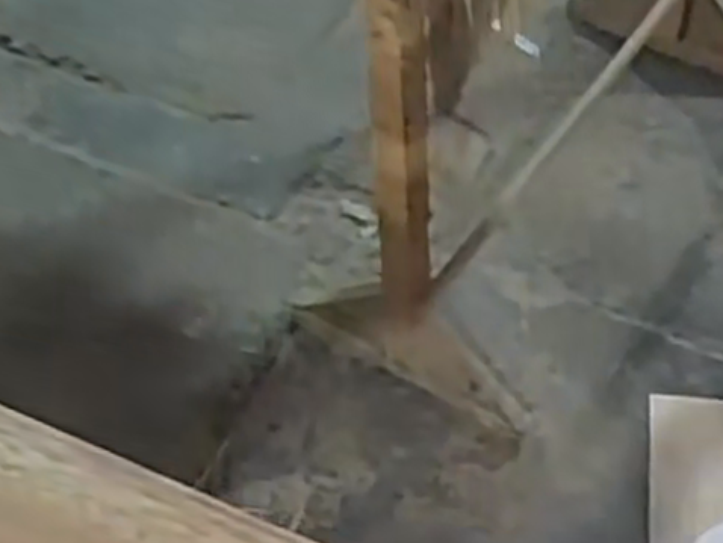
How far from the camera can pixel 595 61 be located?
74.54 inches

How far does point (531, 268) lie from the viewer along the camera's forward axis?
5.198ft

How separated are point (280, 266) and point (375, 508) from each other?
0.400 meters

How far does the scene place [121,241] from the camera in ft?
5.428

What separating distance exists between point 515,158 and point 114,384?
25.13 inches

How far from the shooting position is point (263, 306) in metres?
1.592

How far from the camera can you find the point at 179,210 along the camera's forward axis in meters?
1.675

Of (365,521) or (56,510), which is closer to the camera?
(56,510)

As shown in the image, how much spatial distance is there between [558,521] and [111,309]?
67.9cm

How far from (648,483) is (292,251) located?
587mm

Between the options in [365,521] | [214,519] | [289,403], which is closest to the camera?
[214,519]

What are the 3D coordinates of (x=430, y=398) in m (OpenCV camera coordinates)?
(0.087, 0.158, 1.456)

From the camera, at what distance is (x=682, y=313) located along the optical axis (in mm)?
1499

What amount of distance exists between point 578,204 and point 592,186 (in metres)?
0.039

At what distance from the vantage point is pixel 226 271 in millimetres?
1619

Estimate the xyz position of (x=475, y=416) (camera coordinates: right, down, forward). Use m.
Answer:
(0.138, 0.174, 1.396)

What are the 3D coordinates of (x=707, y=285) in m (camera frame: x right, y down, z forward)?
(0.467, 0.019, 1.535)

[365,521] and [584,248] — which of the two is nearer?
[365,521]

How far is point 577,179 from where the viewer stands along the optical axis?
1628 millimetres

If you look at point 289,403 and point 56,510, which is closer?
point 56,510

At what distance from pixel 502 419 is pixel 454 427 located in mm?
75

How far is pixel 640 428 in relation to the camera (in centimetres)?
140.2

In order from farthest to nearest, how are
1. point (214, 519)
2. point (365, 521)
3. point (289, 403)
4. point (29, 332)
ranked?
point (29, 332) > point (289, 403) > point (365, 521) > point (214, 519)
